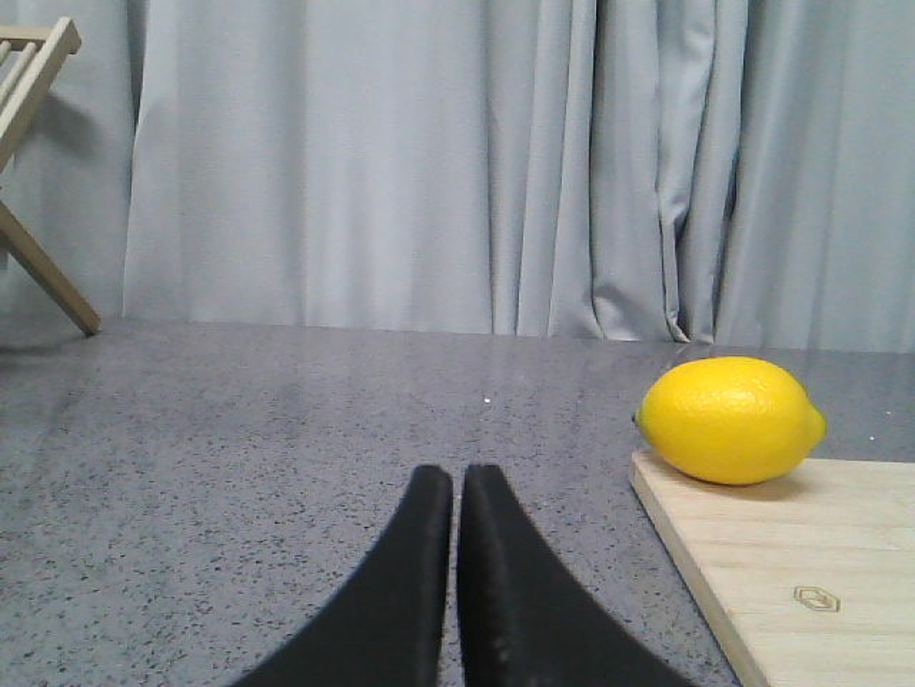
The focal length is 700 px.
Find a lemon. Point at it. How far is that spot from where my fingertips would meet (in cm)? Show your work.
Where the fingertips would meet: pixel (455, 515), depth ≈ 11.6 cm
Lemon: pixel (731, 420), depth ≈ 35.0 cm
Forward = object depth − fingertip depth = 35.0 − 11.6 = 23.4 cm
Right of the fingertips ≈ 13.5 cm
Down from the fingertips ≈ 1.9 cm
Straight-line distance = √(forward² + right² + down²) = √(23.4² + 13.5² + 1.9²) = 27.1 cm
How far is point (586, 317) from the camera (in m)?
0.732
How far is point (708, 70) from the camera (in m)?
0.665
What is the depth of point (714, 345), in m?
0.737
